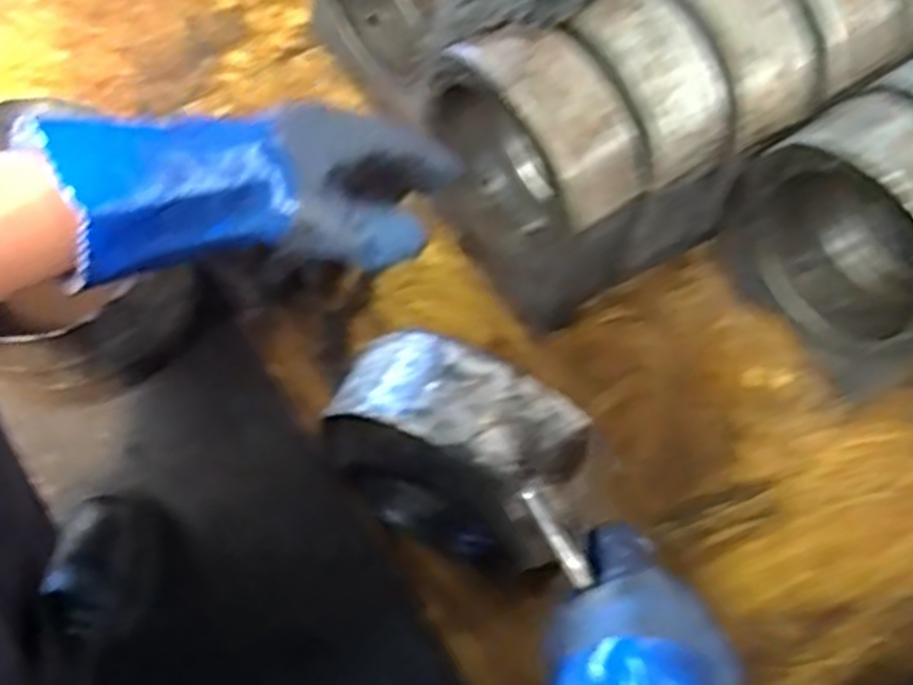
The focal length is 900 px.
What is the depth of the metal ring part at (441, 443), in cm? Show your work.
Endpoints: (321, 418), (589, 570)
Actual size ≈ 24.6 cm
Size in pixels = √((589 − 321)² + (570 − 418)²) = 308 px
Depth = focal length × actual size ÷ size in pixels = 900 × 24.6 ÷ 308 = 71.9 cm
